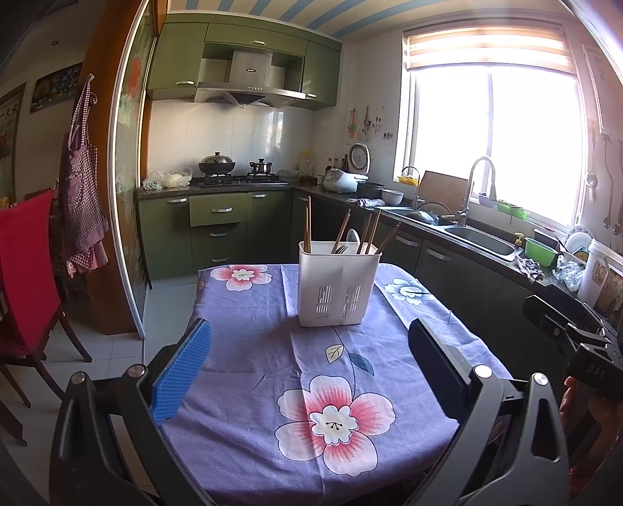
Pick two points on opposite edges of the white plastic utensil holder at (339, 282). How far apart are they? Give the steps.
Physical size: about 14.0 cm
Edges: (298, 283), (373, 285)
Apparent size = sqrt((373 - 298)^2 + (285 - 283)^2) = 75 px
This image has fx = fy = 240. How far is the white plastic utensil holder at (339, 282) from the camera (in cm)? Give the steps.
Depth = focal length * physical size / apparent size = 240 * 14.0 / 75 = 44.8 cm
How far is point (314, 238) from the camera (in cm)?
177.8
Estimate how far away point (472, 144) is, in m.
1.192
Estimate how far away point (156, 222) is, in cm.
149.8
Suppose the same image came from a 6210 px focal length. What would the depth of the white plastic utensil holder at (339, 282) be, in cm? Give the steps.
Depth = focal length * physical size / apparent size = 6210 * 14.0 / 75 = 1159.2 cm
